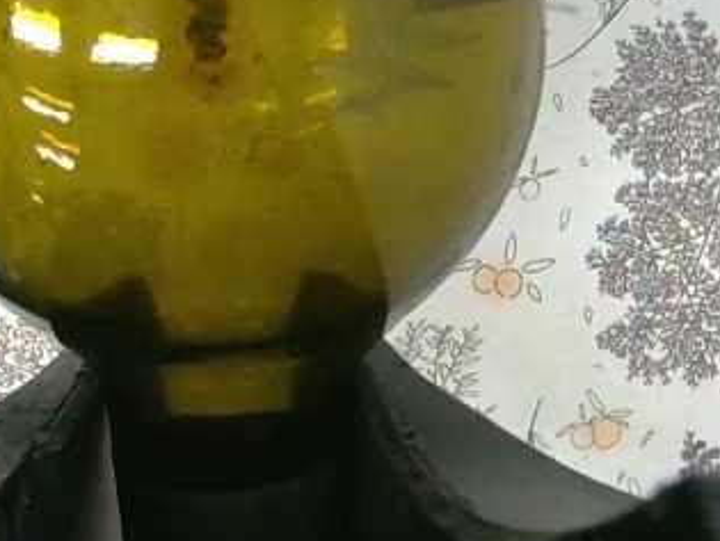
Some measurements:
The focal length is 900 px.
the point at (129, 158) depth estimate (cm): 7.9
point-to-point distance the point at (72, 144)–the point at (275, 478) (cm): 4.7
depth at the point at (348, 386) (cm): 11.0
farther object (the point at (161, 115) | the point at (680, 535)): point at (161, 115)
real distance the point at (161, 115) to the point at (348, 386) (cm): 4.6
the point at (252, 348) camera range (cm): 9.3
sensor-to-point at (275, 478) distance (cm): 10.5
